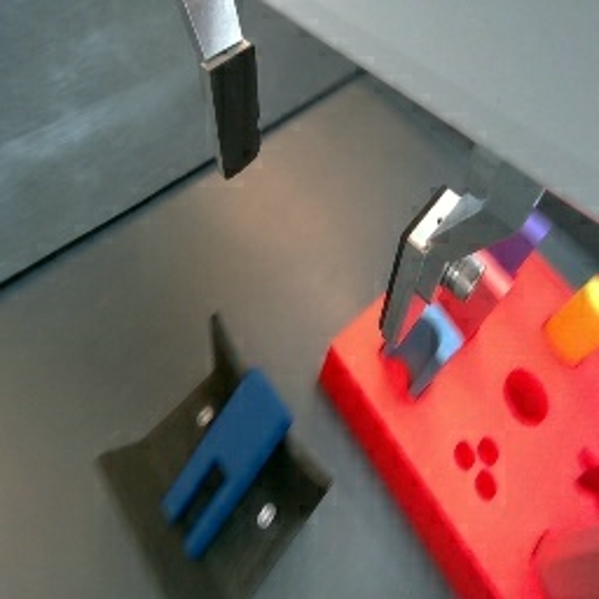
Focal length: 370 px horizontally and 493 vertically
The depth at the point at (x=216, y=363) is 0.300 m.
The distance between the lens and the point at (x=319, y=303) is 0.370 m.
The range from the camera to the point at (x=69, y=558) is 0.252 m.
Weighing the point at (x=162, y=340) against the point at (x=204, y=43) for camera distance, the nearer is the point at (x=204, y=43).
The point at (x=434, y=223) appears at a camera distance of 0.108 m.
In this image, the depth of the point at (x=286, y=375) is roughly 0.332 m.
